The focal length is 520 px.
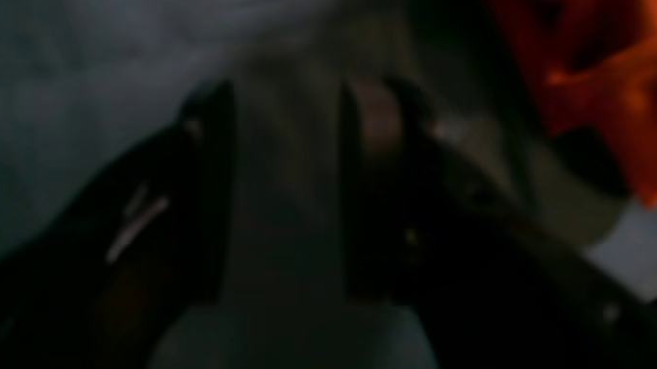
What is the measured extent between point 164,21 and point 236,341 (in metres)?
0.116

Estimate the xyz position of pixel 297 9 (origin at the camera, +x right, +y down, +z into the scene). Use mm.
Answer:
(-12, -69, 202)

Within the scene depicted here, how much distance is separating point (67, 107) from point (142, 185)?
110 mm

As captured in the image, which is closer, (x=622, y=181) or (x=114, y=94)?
(x=114, y=94)

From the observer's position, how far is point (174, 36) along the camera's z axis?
0.602 ft

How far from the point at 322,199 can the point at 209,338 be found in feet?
0.211

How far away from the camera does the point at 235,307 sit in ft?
0.603

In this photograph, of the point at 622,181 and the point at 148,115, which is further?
the point at 622,181

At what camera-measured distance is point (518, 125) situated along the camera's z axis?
0.780ft

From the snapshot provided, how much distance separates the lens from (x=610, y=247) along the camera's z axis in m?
0.253

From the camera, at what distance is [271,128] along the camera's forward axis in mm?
194

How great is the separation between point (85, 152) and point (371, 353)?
0.414 feet

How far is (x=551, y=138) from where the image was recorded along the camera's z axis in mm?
244

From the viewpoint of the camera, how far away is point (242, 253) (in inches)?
7.33

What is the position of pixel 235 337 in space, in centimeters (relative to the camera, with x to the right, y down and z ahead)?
(-3.3, 5.3, 18.3)

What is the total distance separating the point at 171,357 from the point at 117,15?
0.389 feet

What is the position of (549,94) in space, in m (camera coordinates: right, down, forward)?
(0.093, -0.038, 0.223)

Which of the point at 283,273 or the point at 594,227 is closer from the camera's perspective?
the point at 283,273

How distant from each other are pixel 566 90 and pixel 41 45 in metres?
0.197

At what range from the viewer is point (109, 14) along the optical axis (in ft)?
0.577

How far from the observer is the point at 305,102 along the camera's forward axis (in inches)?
7.87
